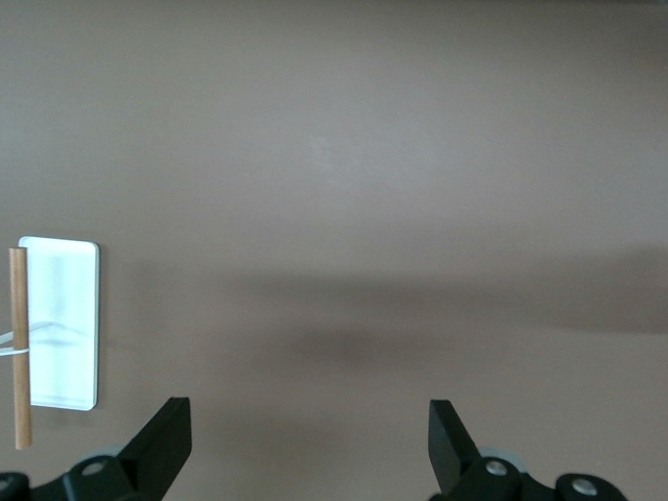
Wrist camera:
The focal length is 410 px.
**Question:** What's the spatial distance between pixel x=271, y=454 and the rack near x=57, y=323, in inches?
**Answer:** 13.8 inches

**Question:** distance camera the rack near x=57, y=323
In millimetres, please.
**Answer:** 556 millimetres

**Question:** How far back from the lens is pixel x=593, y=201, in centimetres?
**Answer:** 50.7 centimetres

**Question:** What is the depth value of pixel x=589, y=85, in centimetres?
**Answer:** 49.1 centimetres

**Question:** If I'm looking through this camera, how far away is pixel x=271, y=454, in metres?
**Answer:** 0.570 metres

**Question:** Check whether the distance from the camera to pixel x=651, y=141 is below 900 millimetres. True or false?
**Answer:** true

